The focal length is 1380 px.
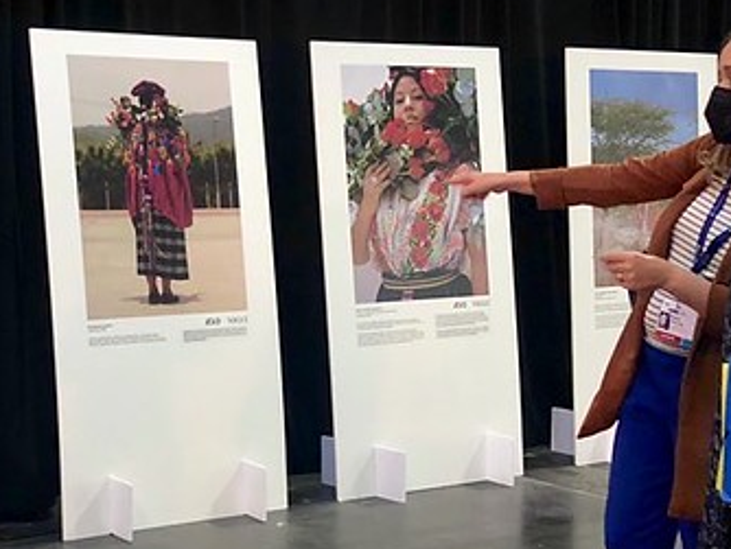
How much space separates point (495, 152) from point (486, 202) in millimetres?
200

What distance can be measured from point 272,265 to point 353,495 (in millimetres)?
894

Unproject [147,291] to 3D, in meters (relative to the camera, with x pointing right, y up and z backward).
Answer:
(-0.71, -0.06, -4.43)

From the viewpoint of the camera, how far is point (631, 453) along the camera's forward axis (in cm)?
258

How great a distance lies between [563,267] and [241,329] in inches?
83.6

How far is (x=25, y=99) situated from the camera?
4730 millimetres

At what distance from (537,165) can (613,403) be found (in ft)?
11.8

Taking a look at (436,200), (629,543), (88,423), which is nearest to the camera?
(629,543)

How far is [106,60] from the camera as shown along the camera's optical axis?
4.41m

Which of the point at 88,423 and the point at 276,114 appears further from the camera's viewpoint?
the point at 276,114

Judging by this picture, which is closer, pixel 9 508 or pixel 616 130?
pixel 9 508

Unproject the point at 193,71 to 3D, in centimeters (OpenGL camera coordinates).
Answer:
(-58, 68, -462)

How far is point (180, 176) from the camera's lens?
4.55 meters

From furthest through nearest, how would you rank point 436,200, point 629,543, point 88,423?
point 436,200, point 88,423, point 629,543

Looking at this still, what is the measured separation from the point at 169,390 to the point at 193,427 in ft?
0.55

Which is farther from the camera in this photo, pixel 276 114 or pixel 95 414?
pixel 276 114

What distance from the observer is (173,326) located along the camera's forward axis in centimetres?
447

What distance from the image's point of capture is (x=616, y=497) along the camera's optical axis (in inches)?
102

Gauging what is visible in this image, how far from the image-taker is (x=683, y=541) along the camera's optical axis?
260cm

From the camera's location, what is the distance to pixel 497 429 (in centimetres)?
533

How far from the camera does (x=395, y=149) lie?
509 cm

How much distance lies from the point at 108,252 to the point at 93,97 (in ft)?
1.64

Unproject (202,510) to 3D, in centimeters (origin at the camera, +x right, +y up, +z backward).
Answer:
(-55, -80, -459)
